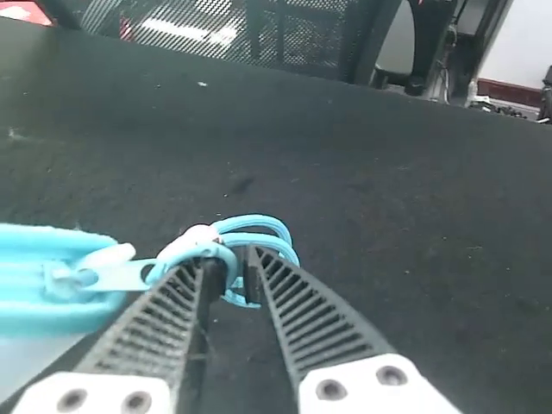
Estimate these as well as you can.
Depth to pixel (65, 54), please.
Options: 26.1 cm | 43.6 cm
43.6 cm
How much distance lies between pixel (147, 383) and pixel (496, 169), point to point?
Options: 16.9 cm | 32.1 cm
32.1 cm
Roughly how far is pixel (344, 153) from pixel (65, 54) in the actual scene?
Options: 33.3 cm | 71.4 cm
33.3 cm
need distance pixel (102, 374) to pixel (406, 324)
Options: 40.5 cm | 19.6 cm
19.6 cm
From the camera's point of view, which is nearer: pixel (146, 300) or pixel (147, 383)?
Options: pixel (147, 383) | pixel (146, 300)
pixel (147, 383)
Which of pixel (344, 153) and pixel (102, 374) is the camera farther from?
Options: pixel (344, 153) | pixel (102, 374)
pixel (344, 153)
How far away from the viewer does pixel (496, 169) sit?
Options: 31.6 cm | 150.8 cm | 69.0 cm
31.6 cm
